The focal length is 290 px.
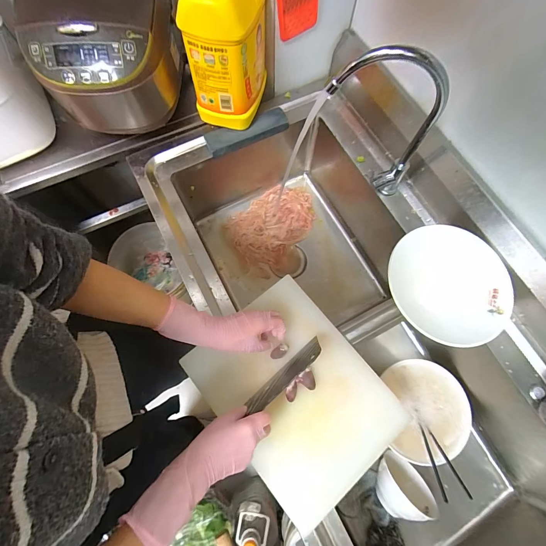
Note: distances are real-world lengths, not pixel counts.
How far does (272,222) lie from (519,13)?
65.3 centimetres

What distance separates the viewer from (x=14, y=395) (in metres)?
0.210

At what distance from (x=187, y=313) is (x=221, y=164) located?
0.646 metres

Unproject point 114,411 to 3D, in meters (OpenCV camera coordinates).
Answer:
(-0.200, 0.175, 0.372)

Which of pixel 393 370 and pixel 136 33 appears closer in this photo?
pixel 136 33

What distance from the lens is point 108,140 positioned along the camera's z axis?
698 mm

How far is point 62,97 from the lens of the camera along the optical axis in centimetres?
55.7

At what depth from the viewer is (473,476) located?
0.732 metres

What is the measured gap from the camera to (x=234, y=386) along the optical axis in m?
0.523

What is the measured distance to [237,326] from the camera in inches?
18.59

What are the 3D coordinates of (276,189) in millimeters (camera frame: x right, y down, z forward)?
(11, -270, 951)

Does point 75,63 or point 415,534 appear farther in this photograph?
point 415,534

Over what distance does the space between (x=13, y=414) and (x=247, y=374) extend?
371 millimetres

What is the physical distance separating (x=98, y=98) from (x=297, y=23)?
46.0 centimetres

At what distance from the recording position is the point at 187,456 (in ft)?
1.208

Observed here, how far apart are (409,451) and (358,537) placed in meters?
0.224

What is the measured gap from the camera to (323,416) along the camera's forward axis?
1.695 ft

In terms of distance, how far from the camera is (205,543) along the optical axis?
2.735ft

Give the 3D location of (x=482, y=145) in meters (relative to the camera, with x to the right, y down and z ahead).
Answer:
(0.455, -0.276, 0.637)

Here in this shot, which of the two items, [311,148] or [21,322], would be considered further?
[311,148]

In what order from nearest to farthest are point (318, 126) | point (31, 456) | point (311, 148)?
point (31, 456) < point (318, 126) < point (311, 148)

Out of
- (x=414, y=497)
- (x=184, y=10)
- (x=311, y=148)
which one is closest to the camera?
(x=184, y=10)

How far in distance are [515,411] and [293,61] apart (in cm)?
94.1
